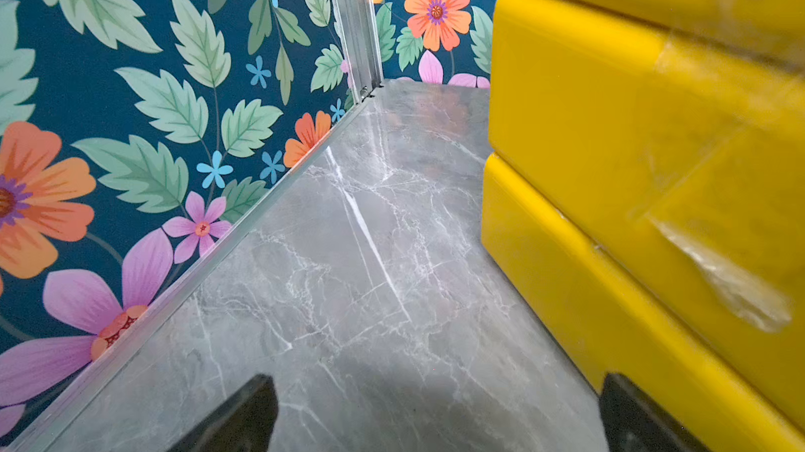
Given the wrist camera frame, should the end effector be moved up or down to point directly at the drawer near x=751, y=181?
Up

Along the approach axis only, how far from the fingertips to the drawer near x=751, y=181?
0.9 centimeters

For the drawer near x=751, y=181, what's the left/right correction for the gripper?
7.2 centimeters to the right

